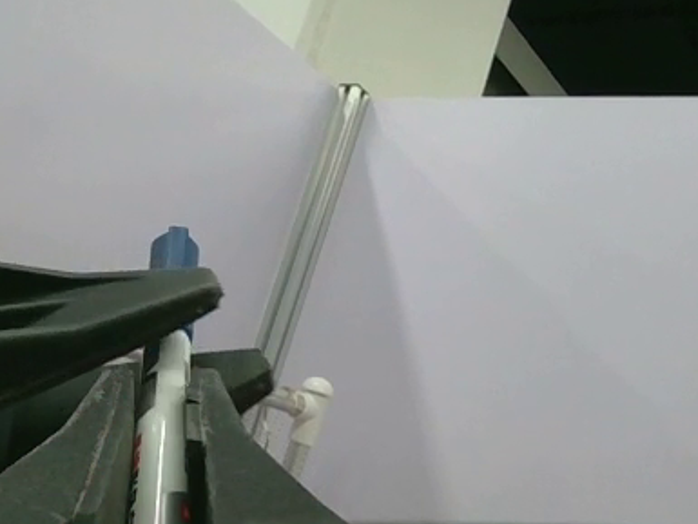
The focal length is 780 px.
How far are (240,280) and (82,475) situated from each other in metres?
0.778

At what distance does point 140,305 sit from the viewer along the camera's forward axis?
0.473 ft

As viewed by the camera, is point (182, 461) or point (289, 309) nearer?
point (182, 461)

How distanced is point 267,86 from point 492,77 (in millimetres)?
1867

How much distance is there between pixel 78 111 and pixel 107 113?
3.1 centimetres

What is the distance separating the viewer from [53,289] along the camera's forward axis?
16.8 cm

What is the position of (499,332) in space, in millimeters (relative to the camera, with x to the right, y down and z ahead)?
(141, 69, 797)

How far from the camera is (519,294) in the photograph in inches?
31.37

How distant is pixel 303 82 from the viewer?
2.978 ft

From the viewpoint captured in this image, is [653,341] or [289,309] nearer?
[653,341]

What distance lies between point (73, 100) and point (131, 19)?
0.101 m

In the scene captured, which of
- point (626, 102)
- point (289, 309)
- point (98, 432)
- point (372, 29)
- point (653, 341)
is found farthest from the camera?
point (372, 29)

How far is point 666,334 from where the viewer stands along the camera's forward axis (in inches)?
28.47

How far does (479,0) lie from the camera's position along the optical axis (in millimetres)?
1592

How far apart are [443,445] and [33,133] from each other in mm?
489

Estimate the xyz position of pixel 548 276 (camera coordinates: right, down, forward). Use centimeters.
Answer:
(18.3, 1.5, 78.9)

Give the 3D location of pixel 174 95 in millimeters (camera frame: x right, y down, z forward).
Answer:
(-175, -167, 769)

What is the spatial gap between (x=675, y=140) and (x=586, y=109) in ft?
0.295

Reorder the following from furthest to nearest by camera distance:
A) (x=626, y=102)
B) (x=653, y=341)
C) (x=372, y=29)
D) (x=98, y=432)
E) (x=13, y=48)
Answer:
(x=372, y=29)
(x=626, y=102)
(x=653, y=341)
(x=13, y=48)
(x=98, y=432)

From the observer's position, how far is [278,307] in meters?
0.897

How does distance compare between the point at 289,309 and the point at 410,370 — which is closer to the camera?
the point at 410,370

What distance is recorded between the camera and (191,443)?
0.110 m

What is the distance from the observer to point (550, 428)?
0.746 meters
